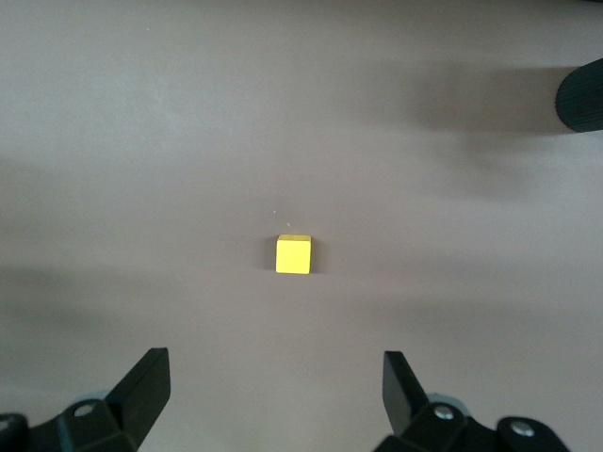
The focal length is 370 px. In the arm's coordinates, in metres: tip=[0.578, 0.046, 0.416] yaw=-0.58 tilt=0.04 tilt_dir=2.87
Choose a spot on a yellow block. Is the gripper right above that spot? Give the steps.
Yellow block: at (294, 249)
Going straight down, the gripper lands at: (304, 231)
Error right in the picture ≈ -0.013 m
Error up in the picture ≈ -0.018 m
Picture right, in the arm's axes = (cos(yaw), sin(yaw)) = (cos(-0.58), sin(-0.58)) = (0.836, -0.548)
Picture up, in the arm's axes = (-sin(yaw), cos(yaw)) = (0.548, 0.836)
Move = error right * picture right + error up * picture up = -0.013 * (0.836, -0.548) + (-0.018) * (0.548, 0.836) = (-0.021, -0.008) m
Goal = tip + move = (0.578, 0.046) + (-0.021, -0.008) = (0.557, 0.038) m
Length of the move = sqrt((-0.021)^2 + (-0.008)^2) = 0.022 m
Lined up (within 0.02 m)? 0.022 >= 0.02, so no
